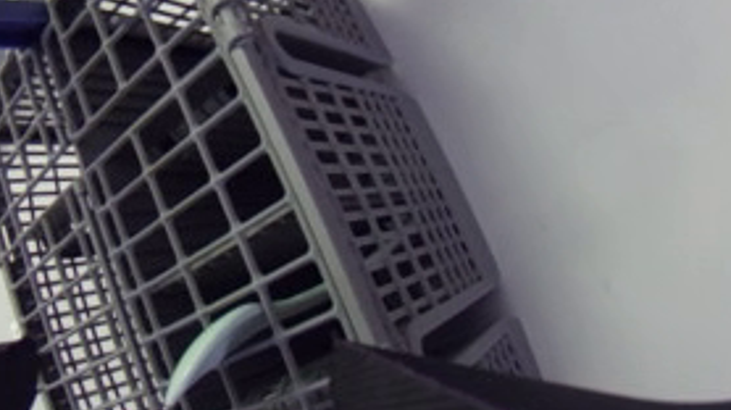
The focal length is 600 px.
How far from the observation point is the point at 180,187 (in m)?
0.166

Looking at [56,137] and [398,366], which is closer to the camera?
[398,366]

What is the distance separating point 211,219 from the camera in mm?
164

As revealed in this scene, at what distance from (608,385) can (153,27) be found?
8.26 inches

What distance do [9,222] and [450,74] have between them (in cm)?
18.7

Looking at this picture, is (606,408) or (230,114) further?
(230,114)

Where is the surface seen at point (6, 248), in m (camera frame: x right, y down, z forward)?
(-0.137, 0.018, 0.199)

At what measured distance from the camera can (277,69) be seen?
15.9 centimetres

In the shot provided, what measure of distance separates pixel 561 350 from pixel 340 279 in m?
0.135

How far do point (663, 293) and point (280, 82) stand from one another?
0.162 m

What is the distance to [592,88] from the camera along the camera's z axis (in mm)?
217

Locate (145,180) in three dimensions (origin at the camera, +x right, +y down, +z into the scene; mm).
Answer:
(-62, -7, 161)

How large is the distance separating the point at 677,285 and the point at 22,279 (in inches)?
9.75

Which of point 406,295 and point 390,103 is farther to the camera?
point 390,103

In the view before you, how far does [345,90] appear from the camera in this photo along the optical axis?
193 millimetres

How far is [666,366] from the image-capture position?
0.677 feet

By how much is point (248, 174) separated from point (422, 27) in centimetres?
12.7

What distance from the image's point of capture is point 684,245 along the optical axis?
203mm

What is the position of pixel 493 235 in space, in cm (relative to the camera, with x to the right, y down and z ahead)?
(5.3, 1.2, 24.0)

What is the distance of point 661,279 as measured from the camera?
208 mm

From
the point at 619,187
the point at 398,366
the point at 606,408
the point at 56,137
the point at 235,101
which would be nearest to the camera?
the point at 606,408

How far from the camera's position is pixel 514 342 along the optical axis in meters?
0.214

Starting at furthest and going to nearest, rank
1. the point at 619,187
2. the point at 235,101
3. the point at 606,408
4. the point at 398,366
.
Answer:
the point at 619,187 > the point at 235,101 > the point at 398,366 > the point at 606,408
